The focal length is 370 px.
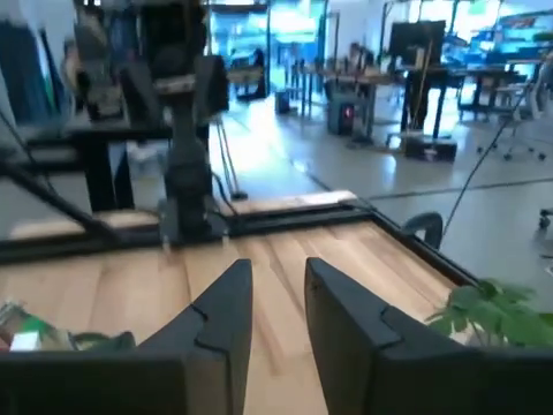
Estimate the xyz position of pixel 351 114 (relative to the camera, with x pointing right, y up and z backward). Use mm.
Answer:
(1042, 1296, -5339)

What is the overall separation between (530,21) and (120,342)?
6.181 m

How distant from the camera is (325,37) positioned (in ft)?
17.865

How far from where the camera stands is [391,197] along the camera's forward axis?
131.45 inches

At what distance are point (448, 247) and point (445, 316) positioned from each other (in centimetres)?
239.1

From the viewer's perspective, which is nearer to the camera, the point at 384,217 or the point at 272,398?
the point at 272,398

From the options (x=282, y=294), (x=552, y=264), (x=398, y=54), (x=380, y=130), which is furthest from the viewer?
(x=380, y=130)

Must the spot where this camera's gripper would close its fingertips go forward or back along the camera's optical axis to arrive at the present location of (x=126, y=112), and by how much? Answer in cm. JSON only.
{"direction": "forward", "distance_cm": 24.8}

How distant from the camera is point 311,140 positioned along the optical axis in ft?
17.268

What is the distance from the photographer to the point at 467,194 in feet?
11.207

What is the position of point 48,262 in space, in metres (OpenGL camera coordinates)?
(-0.389, -0.094, -0.605)

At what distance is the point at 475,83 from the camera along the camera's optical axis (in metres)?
5.183

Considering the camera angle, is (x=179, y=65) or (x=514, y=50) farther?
(x=514, y=50)

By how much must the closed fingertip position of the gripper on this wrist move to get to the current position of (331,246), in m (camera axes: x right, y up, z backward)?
(0.095, -0.050, -0.574)

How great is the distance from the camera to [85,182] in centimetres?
107.7

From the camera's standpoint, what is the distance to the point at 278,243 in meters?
0.688

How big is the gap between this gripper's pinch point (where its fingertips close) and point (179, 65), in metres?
0.309

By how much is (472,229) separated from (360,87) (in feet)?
9.992

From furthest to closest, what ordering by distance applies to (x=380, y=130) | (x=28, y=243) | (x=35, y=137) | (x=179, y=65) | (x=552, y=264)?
(x=380, y=130) > (x=552, y=264) > (x=35, y=137) > (x=28, y=243) > (x=179, y=65)

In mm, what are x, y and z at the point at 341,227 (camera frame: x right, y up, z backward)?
(127, -40, -755)

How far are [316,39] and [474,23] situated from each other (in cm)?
202.6

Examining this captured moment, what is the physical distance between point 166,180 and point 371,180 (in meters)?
3.324

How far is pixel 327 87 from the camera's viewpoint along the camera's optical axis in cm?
561.7

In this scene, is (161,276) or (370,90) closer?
(161,276)

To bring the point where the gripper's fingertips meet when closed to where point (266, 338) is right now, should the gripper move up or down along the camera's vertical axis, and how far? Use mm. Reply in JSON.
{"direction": "down", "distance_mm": 142}

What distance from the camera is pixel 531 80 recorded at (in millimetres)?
4541
